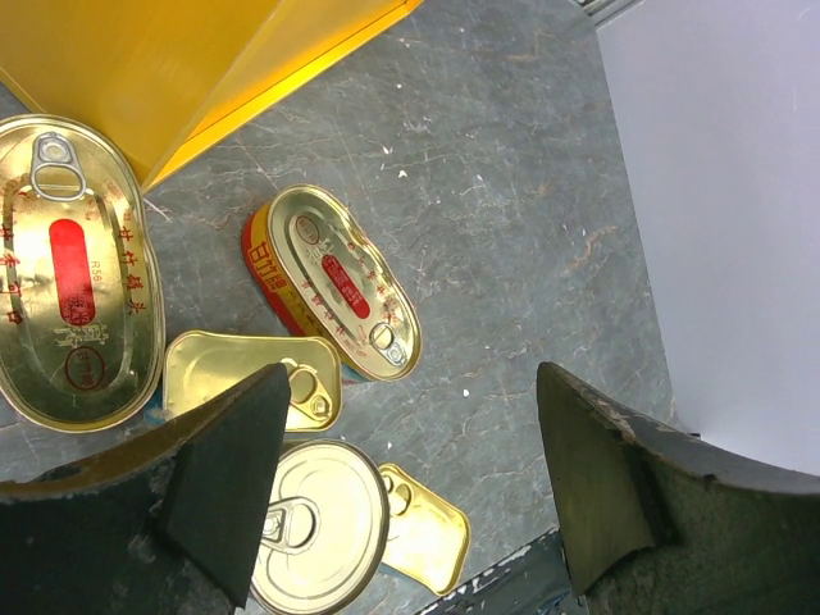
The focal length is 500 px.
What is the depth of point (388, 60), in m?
0.463
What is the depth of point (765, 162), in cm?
70.0
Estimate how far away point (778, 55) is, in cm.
68.6
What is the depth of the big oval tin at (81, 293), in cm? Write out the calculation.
Real span ~ 14.3 cm
Edges: (81, 431), (82, 126)
Span in the image = sqrt((82 - 81)**2 + (431 - 126)**2) = 305 px
Depth = focal length * real span / span in the image = 500 * 14.3 / 305 = 23.4 cm
